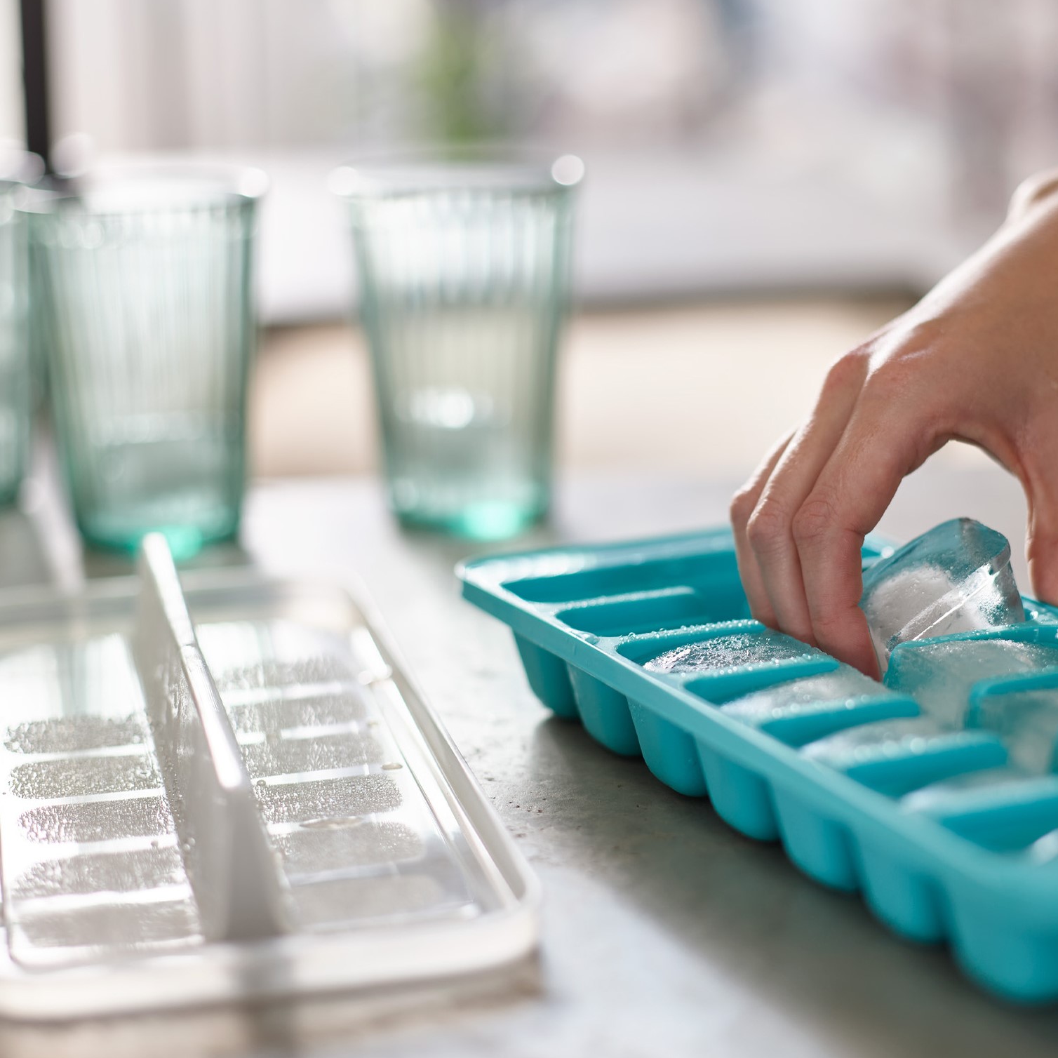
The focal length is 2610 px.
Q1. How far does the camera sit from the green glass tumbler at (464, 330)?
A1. ~84.8 centimeters

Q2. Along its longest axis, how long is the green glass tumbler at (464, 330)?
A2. ~12.4 centimeters

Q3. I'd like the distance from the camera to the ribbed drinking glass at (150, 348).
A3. ~82.2 centimeters

